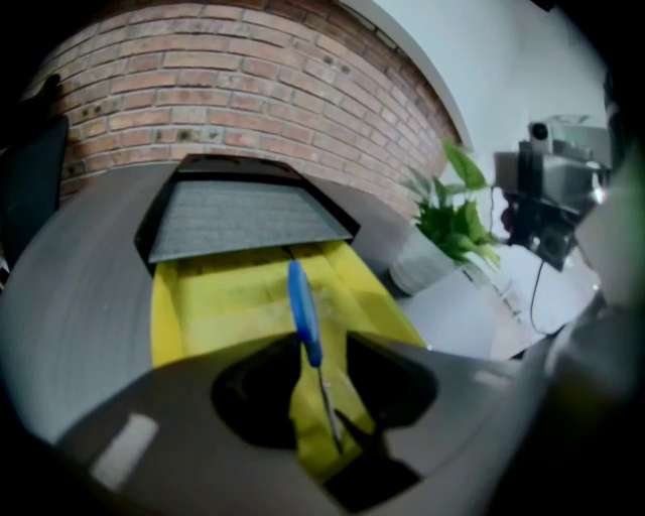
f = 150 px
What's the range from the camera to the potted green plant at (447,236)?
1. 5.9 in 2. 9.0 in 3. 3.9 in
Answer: 1
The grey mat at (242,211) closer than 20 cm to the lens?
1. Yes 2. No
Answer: 1
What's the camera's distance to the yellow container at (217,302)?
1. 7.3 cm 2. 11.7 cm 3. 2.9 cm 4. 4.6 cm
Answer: 2
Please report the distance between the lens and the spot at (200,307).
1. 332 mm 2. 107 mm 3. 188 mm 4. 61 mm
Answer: 2
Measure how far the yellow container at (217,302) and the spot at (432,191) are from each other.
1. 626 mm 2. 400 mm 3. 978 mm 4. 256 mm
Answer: 4
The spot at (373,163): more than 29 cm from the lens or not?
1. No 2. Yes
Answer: 2
